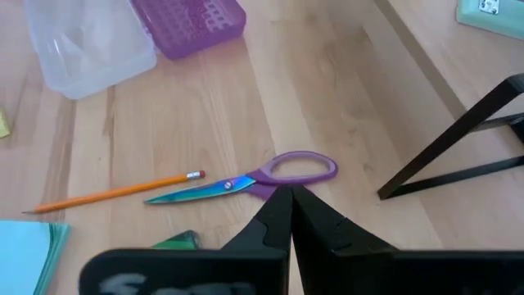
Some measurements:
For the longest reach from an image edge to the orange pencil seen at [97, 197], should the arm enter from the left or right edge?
right

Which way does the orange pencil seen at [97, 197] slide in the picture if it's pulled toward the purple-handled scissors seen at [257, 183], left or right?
right

